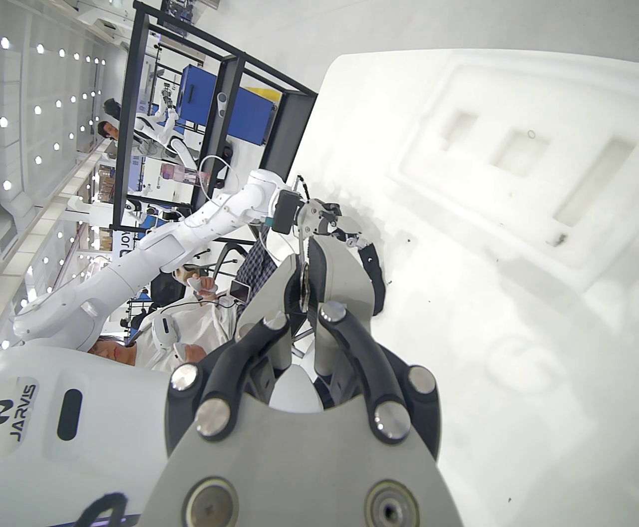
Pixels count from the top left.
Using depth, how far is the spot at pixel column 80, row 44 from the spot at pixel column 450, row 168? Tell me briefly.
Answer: Approximately 677cm.
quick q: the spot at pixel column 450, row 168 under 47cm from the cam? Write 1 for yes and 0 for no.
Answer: 1
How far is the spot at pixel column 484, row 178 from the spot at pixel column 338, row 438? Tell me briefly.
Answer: Best guess: 36cm.
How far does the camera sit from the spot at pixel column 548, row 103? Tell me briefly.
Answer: Approximately 25cm.
